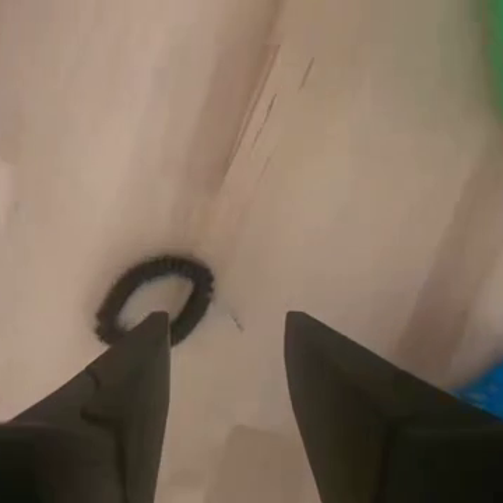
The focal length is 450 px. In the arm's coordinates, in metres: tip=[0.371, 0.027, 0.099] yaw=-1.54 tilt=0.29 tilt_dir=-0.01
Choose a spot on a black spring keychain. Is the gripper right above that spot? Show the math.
Black spring keychain: pixel (165, 266)
Going straight down, the gripper lands at: (207, 277)
Error right in the picture ≈ -0.020 m
Error up in the picture ≈ 0.006 m
Picture right, in the arm's axes = (cos(yaw), sin(yaw)) = (cos(-1.54), sin(-1.54)) = (0.031, -1.000)
Picture up, in the arm's axes = (-sin(yaw), cos(yaw)) = (1.000, 0.031)
Move = error right * picture right + error up * picture up = -0.020 * (0.031, -1.000) + 0.006 * (1.000, 0.031) = (0.005, 0.020) m
Goal = tip + move = (0.371, 0.027) + (0.005, 0.020) = (0.376, 0.047) m
Length of the move = sqrt(0.005^2 + 0.020^2) = 0.021 m
Lined up (within 0.02 m)? 0.021 >= 0.02, so no
